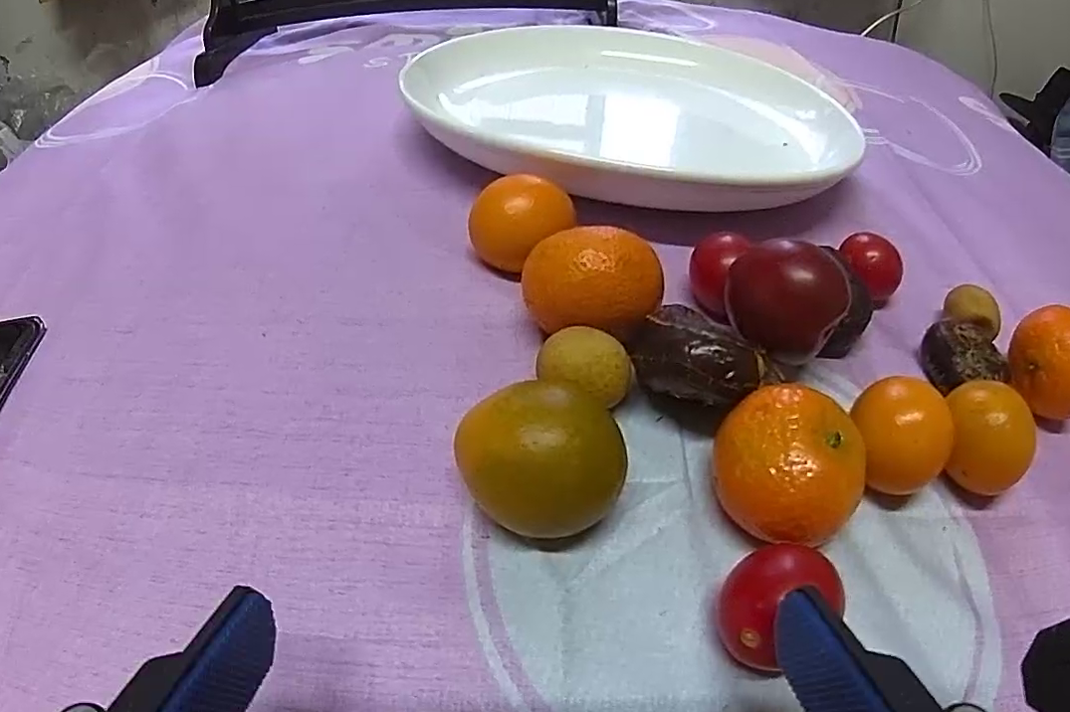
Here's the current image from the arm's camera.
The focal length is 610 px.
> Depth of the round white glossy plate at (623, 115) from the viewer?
approx. 32.2 cm
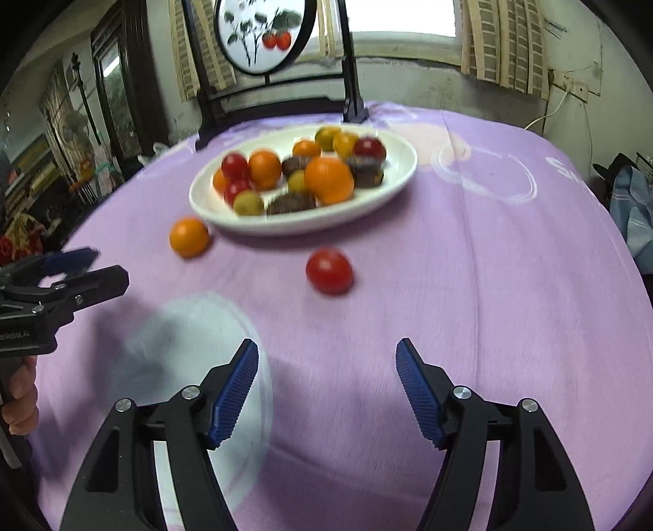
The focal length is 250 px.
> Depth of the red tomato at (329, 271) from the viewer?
approx. 15.9 cm
